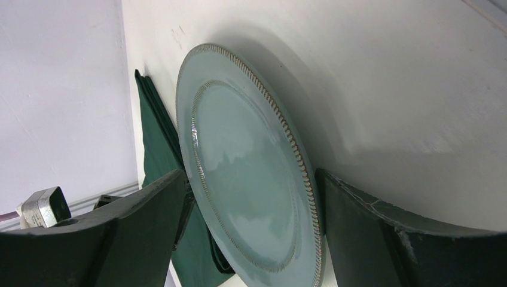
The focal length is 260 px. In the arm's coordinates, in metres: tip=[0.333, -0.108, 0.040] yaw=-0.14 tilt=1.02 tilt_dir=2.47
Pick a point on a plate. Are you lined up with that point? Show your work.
Plate: at (247, 165)
Spot straight below the gripper: (281, 161)
Error right in the image ≈ -0.044 m
Error up in the image ≈ -0.024 m
Image right, in the arm's axes = (cos(yaw), sin(yaw)) = (cos(-0.14), sin(-0.14)) = (0.990, -0.140)
Image up, in the arm's axes = (-sin(yaw), cos(yaw)) = (0.140, 0.990)
Move = error right × image right + error up × image up = -0.044 × (0.990, -0.140) + (-0.024) × (0.140, 0.990) = (-0.047, -0.018) m
Target = tip + move = (0.333, -0.108) + (-0.047, -0.018) = (0.286, -0.126) m
Length of the move = √((-0.047)² + (-0.018)²) = 0.050 m
Lined up (within 0.02 m)? 0.050 ≥ 0.02, so no
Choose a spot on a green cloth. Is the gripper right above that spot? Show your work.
Green cloth: at (155, 128)
Spot straight below the gripper: (281, 161)
Error right in the image ≈ -0.317 m
Error up in the image ≈ -0.081 m (measured in the arm's xy plane; from this camera angle, the point appears above the landing spot)
Image right, in the arm's axes = (cos(yaw), sin(yaw)) = (cos(-0.14), sin(-0.14)) = (0.990, -0.140)
Image up, in the arm's axes = (-sin(yaw), cos(yaw)) = (0.140, 0.990)
Move = error right × image right + error up × image up = -0.317 × (0.990, -0.140) + (-0.081) × (0.140, 0.990) = (-0.325, -0.036) m
Target = tip + move = (0.333, -0.108) + (-0.325, -0.036) = (0.008, -0.144) m
Length of the move = √((-0.325)² + (-0.036)²) = 0.327 m
Lined up (within 0.02 m)? 0.327 ≥ 0.02, so no
